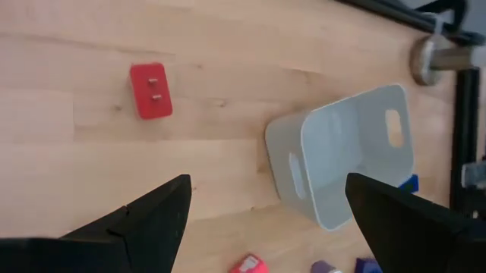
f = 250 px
[request] To place a caption next to the red block near <150, 91> outside the gap between the red block near <150, 91> and the gripper, should it sit to the left or right of the red block near <150, 91>?
[reply] Left.
[request] Would a small move of the gripper to the camera's right take it farther from the red block near <150, 91>?
[reply] Yes.
